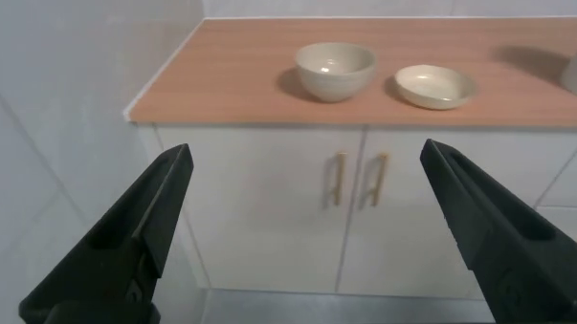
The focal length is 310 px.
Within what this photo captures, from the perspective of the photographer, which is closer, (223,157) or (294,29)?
(223,157)

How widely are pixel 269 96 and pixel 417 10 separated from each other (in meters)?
0.665

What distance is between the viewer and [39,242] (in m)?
0.361

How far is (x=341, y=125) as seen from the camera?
0.549 m

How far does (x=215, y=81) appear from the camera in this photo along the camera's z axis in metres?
0.613

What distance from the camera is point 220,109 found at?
0.522 meters

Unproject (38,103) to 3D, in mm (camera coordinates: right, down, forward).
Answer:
(-289, -68, 353)

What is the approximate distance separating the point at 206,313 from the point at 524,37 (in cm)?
127.0

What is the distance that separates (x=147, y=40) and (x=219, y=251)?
0.535 metres

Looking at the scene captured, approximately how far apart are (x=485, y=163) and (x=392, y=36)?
1.384 feet

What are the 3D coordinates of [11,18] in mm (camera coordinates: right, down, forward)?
(-290, -150, 320)

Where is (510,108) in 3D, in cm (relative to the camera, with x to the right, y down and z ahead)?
(38.1, -9.2, 53.2)

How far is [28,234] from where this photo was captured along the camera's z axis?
1.131ft

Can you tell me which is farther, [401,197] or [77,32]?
[401,197]

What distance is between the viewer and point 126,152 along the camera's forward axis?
0.530 metres

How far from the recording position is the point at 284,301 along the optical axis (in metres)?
1.058

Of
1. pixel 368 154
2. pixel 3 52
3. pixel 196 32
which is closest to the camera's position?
pixel 3 52

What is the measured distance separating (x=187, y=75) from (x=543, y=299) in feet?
2.154

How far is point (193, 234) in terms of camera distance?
2.544ft

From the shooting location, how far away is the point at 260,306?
104.9 centimetres

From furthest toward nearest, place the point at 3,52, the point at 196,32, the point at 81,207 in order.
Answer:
the point at 196,32
the point at 81,207
the point at 3,52

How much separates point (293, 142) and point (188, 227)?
1.214 feet
